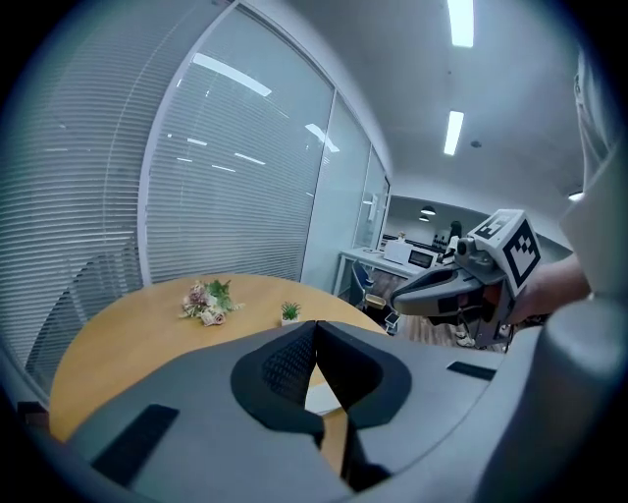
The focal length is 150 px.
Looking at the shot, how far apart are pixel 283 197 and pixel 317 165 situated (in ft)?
1.54

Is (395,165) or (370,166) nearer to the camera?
(370,166)

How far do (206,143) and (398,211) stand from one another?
4.76 meters

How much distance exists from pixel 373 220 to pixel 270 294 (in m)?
2.64

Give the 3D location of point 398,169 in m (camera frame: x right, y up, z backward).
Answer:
(2.203, 2.133, -3.284)

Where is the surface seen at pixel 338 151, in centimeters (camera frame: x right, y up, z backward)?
(23.8, 100.4, -132.6)

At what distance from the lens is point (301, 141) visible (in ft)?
3.13

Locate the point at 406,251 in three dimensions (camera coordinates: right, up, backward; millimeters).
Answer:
(1125, -13, -1640)

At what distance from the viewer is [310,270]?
1.48 m

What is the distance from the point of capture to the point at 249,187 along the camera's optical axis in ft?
2.55

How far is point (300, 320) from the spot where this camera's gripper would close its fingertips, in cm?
44.2

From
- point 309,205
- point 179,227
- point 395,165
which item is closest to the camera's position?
point 179,227

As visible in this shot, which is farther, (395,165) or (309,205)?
(395,165)

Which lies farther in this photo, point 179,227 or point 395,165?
point 395,165

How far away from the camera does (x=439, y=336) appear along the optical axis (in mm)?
1497

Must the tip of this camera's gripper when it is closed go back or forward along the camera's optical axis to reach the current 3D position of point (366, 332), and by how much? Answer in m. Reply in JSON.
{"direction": "back", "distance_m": 0.024}

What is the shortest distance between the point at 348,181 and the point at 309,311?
1572 mm

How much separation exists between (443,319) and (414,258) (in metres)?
1.78

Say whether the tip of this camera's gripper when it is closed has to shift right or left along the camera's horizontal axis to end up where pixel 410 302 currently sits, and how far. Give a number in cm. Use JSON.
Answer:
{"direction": "right", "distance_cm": 9.9}

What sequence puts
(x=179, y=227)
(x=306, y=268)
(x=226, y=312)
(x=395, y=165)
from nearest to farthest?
1. (x=226, y=312)
2. (x=179, y=227)
3. (x=306, y=268)
4. (x=395, y=165)

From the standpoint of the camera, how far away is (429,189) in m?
3.04

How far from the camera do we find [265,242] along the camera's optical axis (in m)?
0.97

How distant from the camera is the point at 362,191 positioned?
2.01 m

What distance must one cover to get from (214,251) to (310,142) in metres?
1.04

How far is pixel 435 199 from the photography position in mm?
3014

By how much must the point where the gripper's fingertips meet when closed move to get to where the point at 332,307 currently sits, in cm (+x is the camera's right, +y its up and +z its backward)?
(7.0, -19.6, -52.1)

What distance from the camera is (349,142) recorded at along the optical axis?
1442mm
